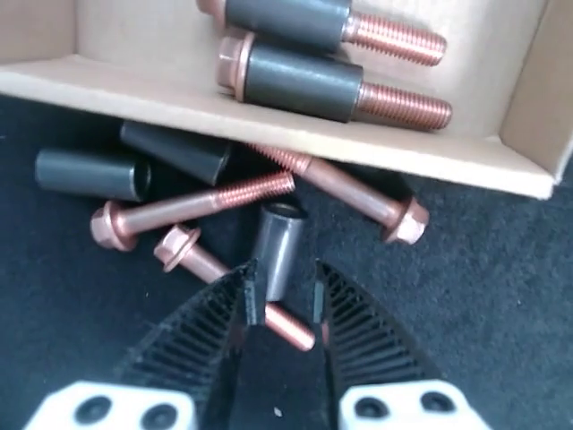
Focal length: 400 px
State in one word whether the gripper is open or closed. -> Open
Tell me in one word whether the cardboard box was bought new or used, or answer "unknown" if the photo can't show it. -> Unknown
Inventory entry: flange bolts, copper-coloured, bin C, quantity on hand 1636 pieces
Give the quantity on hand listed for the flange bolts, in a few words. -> 1636 pieces
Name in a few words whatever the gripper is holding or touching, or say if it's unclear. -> Unclear, possibly a dark sleeve
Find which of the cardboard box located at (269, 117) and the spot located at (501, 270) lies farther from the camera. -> The spot located at (501, 270)
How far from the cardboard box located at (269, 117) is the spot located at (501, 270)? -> ~0.112m
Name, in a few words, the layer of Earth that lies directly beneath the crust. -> The mantle
